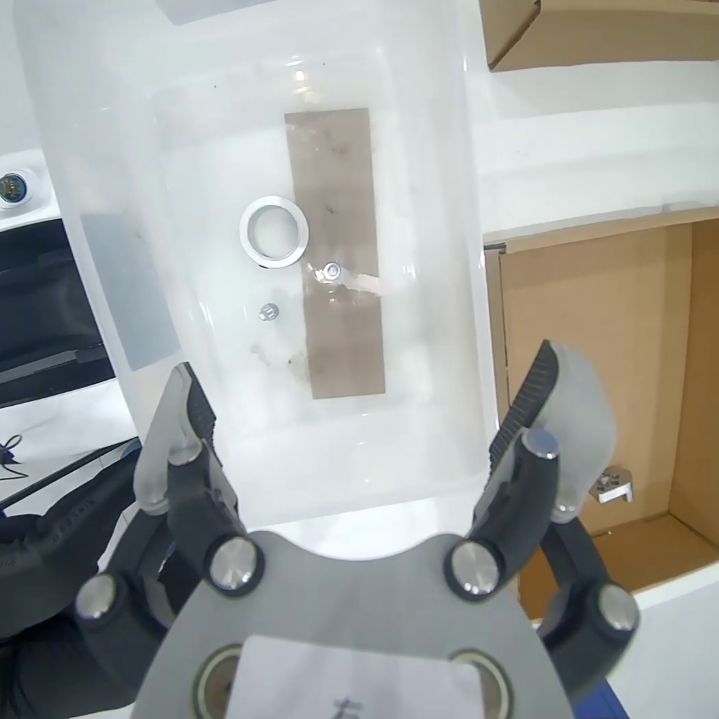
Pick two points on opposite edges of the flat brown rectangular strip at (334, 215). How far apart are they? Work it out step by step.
Actual size ~ 21.5 cm
Edge pixels: (326, 112), (348, 396)
Size in the image = sqrt((348 - 326)**2 + (396 - 112)**2) = 285 px
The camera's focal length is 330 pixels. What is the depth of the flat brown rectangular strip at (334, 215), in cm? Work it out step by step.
Depth = focal length * actual size / size in the image = 330 * 21.5 / 285 = 24.9 cm
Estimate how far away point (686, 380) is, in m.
0.294
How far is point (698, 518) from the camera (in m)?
0.302
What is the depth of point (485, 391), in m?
0.179
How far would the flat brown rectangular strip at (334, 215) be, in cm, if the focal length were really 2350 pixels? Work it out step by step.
Depth = focal length * actual size / size in the image = 2350 * 21.5 / 285 = 177.3 cm
